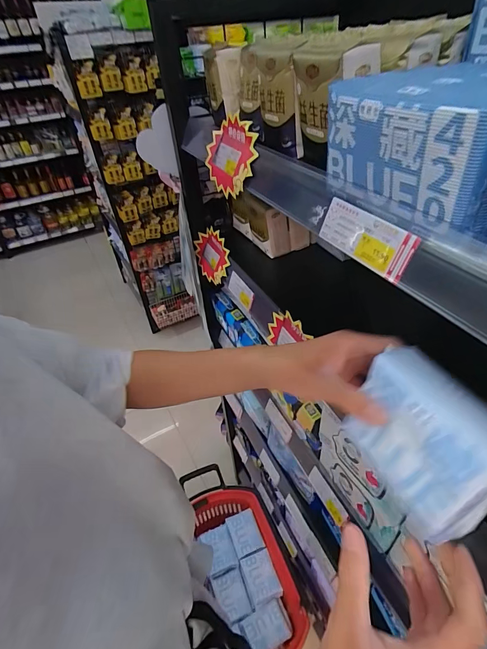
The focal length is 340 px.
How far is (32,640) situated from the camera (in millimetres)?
219

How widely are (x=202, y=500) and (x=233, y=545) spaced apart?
0.535 feet

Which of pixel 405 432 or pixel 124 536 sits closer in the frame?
pixel 405 432

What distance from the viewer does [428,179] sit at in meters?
0.233

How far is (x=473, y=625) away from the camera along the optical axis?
21.2 cm

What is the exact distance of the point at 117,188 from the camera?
1645 millimetres

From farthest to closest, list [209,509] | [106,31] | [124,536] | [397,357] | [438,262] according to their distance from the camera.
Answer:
[106,31] > [209,509] > [124,536] > [397,357] > [438,262]

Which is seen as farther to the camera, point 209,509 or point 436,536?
point 209,509

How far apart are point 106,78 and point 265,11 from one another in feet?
3.684

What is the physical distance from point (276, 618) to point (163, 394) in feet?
2.974

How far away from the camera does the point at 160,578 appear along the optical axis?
38.1cm

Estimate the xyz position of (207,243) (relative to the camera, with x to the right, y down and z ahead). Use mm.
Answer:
(-78, -176, 740)

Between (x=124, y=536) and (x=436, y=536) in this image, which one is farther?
(x=124, y=536)

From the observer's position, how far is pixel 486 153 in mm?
204

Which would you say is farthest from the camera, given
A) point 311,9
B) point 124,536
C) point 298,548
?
point 298,548

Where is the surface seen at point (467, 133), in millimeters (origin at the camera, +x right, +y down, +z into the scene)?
(131, -112, 201)

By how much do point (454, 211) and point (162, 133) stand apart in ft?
1.965

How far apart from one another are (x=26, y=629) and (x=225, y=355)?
250mm

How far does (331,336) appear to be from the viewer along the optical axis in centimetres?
32.5

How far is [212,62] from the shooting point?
0.511 m

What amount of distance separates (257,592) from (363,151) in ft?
3.746

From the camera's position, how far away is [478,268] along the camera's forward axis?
0.225 meters

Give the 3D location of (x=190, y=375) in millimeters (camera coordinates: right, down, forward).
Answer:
(-59, 57, 384)
